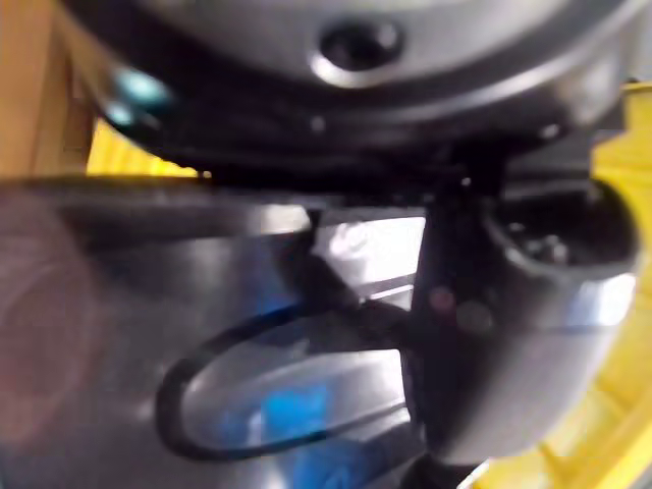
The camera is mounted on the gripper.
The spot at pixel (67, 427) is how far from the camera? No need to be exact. 77 mm
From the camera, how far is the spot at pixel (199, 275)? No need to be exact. 84 mm
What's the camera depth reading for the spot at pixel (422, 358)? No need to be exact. 78 mm
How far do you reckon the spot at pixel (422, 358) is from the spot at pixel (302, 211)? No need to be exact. 48 mm
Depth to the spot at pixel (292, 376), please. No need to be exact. 114 mm
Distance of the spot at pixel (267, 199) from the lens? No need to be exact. 68 mm
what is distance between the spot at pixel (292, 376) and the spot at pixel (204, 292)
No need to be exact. 48 mm
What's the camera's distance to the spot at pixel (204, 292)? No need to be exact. 89 mm
